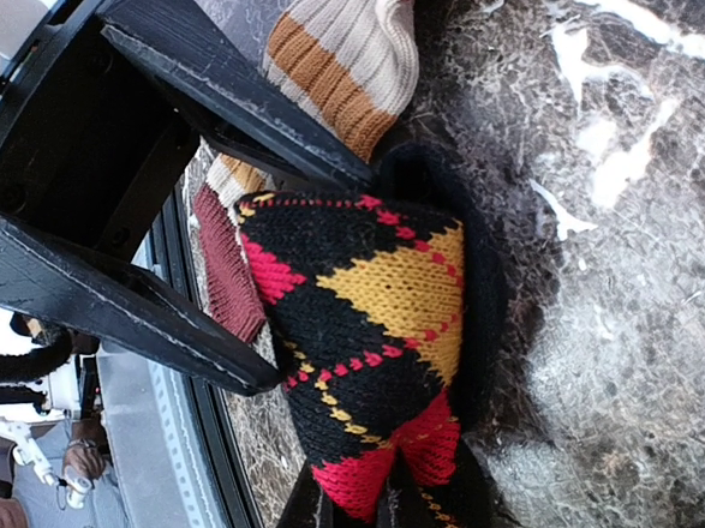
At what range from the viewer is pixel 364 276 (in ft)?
0.222

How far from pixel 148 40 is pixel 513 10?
0.085 metres

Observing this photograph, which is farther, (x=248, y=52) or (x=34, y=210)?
(x=248, y=52)

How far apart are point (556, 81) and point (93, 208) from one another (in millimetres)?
127

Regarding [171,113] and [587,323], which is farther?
[171,113]

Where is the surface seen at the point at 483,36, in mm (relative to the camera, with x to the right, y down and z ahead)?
(33, -58, 91)

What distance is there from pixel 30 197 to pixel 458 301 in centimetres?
10.1

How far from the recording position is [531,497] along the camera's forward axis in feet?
0.260

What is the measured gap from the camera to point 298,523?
2.39 inches

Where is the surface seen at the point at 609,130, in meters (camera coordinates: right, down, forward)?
(0.052, -0.027, 0.069)

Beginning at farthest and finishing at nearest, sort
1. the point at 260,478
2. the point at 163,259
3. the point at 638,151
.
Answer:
the point at 163,259 > the point at 260,478 > the point at 638,151

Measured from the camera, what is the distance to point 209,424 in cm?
21.1

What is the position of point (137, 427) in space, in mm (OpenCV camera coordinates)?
(-215, 164, 352)

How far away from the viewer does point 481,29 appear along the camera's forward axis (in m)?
0.091

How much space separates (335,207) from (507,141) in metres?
0.047

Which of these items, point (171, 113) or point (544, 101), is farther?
point (171, 113)

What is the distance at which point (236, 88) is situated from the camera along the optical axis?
0.075 metres

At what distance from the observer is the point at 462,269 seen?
0.074m

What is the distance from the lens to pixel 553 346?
0.079 meters

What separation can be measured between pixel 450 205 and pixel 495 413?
0.049 m

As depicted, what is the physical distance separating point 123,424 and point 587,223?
0.507 metres

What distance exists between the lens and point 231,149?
0.114 m

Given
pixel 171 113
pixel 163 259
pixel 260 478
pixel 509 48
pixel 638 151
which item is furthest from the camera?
pixel 163 259
